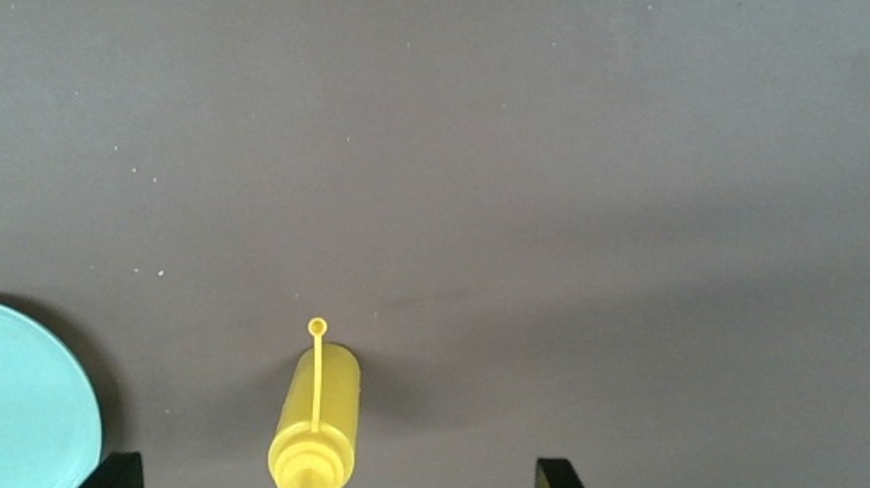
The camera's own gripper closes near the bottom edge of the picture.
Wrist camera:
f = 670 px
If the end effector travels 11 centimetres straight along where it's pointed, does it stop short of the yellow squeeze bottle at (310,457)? Yes
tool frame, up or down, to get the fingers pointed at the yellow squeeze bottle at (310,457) Down
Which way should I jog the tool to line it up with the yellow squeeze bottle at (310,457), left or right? Left
